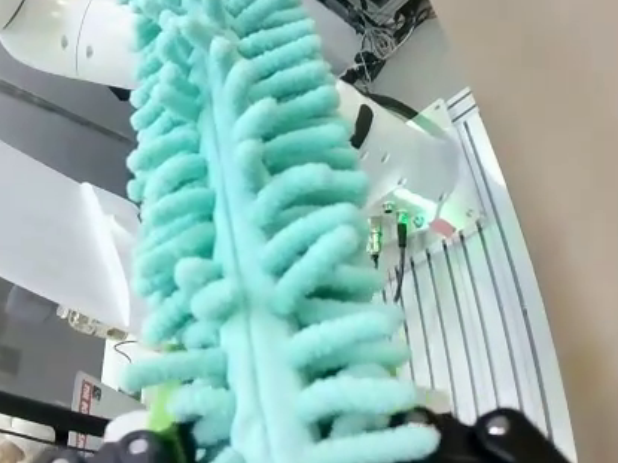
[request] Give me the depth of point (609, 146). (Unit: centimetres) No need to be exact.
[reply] 44 centimetres
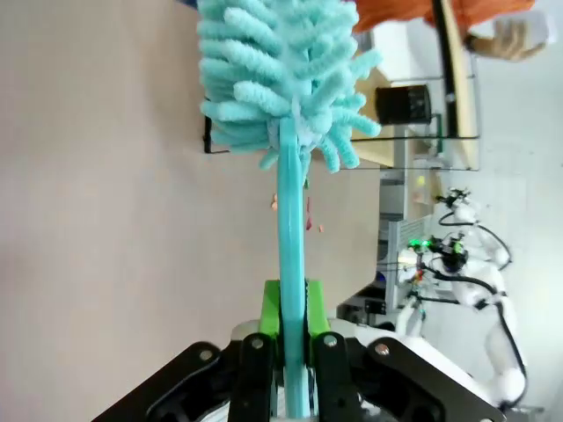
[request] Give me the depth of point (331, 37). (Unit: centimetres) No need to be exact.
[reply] 12 centimetres
